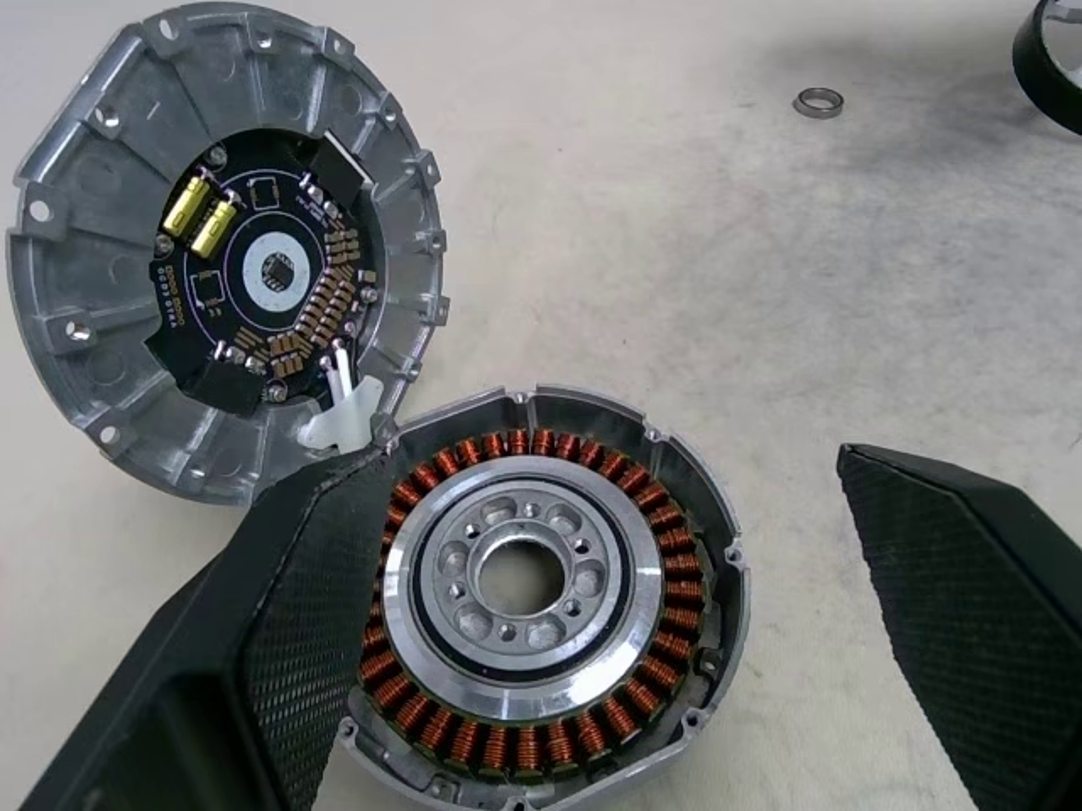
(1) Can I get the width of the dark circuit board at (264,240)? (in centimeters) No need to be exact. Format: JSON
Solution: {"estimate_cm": 5}
